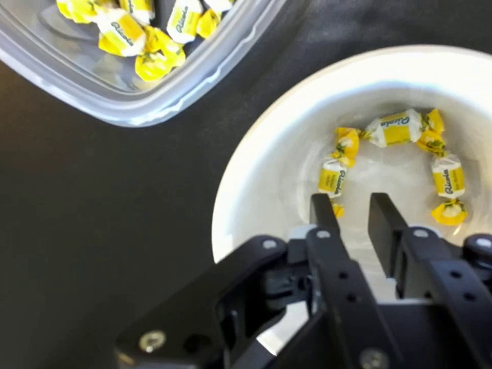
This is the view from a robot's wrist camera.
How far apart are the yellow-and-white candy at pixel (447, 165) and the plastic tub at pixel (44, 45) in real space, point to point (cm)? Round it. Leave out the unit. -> 21
